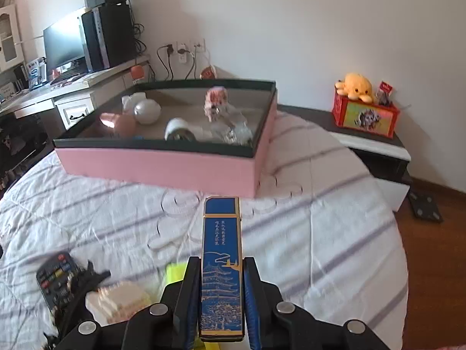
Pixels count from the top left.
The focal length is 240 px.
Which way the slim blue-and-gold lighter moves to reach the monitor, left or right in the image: left.
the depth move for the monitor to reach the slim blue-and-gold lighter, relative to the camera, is closer
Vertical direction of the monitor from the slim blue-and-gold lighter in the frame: up
